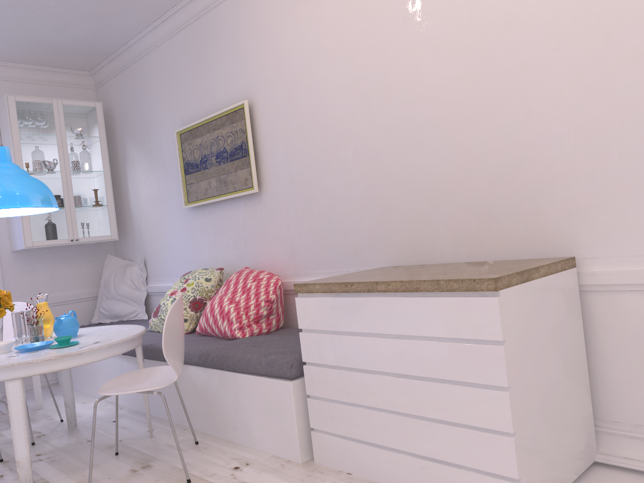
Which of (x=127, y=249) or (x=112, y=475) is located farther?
(x=127, y=249)

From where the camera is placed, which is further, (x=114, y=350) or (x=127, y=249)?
(x=127, y=249)

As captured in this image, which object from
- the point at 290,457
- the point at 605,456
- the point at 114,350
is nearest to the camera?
the point at 605,456

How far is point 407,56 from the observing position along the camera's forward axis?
9.40 ft

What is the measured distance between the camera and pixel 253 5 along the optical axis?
3.72 metres

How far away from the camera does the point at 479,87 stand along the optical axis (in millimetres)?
2592

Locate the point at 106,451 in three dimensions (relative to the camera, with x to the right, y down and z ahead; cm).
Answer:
(-119, 117, 309)

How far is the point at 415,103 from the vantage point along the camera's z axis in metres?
2.86

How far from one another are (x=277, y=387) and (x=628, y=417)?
151 centimetres

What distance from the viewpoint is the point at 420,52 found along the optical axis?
2808mm

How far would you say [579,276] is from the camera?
2320 millimetres

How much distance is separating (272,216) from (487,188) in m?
1.61

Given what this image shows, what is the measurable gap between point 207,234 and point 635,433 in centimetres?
315

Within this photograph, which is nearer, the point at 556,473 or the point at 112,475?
the point at 556,473

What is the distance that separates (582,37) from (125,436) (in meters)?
3.16

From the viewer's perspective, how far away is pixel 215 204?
4.26 metres

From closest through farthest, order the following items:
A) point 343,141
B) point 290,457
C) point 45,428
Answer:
1. point 290,457
2. point 343,141
3. point 45,428

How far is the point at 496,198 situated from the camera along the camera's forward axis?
2.58m

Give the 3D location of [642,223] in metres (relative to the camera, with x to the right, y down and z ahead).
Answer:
(1.24, -0.07, 2.15)

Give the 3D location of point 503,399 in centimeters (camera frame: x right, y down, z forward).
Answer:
(61, 53, 187)

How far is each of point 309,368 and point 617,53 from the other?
72.1 inches

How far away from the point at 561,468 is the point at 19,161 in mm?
4604

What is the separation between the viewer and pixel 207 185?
13.8 ft
